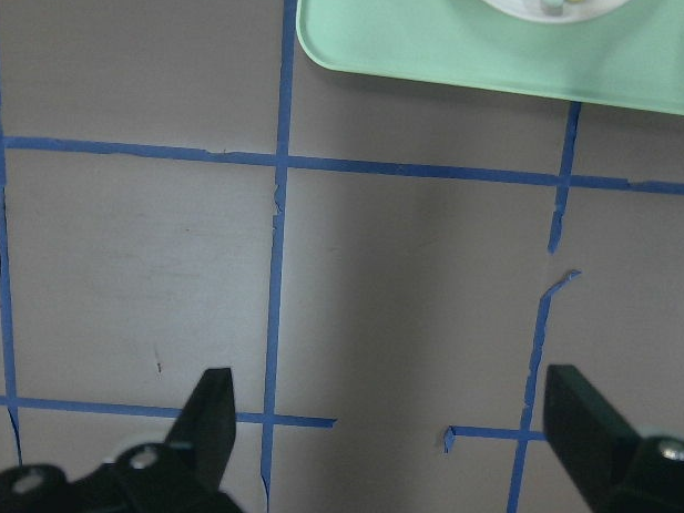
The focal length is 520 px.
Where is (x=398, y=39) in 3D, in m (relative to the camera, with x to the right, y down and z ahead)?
(0.045, -0.172, 0.408)

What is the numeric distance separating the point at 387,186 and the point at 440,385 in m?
0.187

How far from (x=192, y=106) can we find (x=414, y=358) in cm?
28.7

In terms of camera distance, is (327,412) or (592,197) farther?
(327,412)

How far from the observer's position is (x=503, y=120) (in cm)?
42.2

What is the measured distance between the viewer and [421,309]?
1.501ft

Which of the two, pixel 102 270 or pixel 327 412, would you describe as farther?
pixel 327 412

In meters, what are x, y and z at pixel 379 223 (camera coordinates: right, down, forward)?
(0.032, -0.028, 0.442)

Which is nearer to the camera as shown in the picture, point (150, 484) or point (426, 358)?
point (150, 484)

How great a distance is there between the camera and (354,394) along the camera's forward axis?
476 mm

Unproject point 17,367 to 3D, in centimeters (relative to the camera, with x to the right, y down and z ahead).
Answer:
(-29.4, 10.0, 47.3)

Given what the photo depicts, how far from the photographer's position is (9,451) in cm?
49.3

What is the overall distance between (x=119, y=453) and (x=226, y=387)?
16.74 inches

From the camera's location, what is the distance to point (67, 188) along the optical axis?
0.436 meters

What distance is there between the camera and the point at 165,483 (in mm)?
92

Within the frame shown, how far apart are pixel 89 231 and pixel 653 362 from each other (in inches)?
20.10

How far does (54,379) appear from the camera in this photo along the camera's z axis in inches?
18.67

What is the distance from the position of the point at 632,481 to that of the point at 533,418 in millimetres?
424

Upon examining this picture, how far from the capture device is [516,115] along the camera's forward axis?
421 mm

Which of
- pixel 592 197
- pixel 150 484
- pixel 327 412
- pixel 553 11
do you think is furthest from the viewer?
pixel 327 412

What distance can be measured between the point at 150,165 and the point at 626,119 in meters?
0.394

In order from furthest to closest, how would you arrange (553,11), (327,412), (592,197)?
(327,412) > (592,197) > (553,11)

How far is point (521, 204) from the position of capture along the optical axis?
43.6 cm
